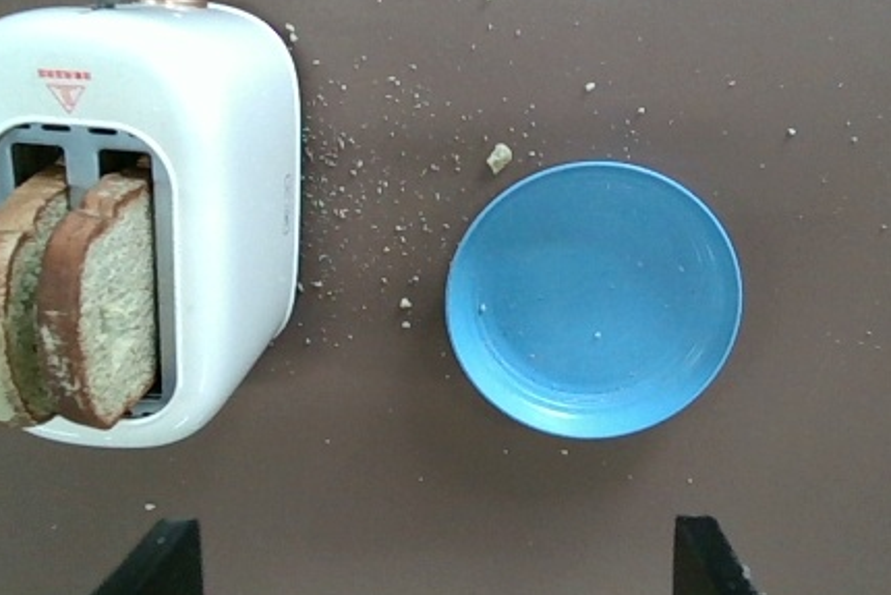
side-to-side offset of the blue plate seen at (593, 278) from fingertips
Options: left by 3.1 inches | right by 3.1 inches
right by 3.1 inches
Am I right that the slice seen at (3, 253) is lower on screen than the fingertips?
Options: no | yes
no
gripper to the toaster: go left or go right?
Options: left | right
left
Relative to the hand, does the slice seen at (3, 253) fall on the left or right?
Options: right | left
left
